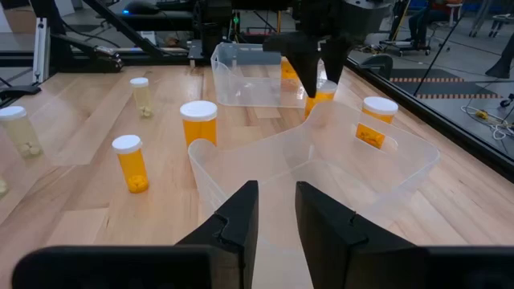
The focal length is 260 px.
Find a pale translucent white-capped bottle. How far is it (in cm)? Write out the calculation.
Pixel: (140, 83)
Edge pixels: (138, 78), (144, 116)
Apparent size = sqrt((144 - 138)^2 + (116 - 78)^2) = 38 px
True size ≈ 6.3 cm
Distance = focal length * true size / apparent size = 260 * 6.3 / 38 = 43.1 cm
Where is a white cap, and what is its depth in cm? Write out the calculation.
Pixel: (198, 111)
Edge pixels: (180, 110), (216, 110)
Apparent size = 216 - 180 = 36 px
True size ≈ 4.4 cm
Distance = focal length * true size / apparent size = 260 * 4.4 / 36 = 31.8 cm
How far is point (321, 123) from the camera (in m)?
0.353
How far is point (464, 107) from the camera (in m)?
3.080
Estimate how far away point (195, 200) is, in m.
0.284
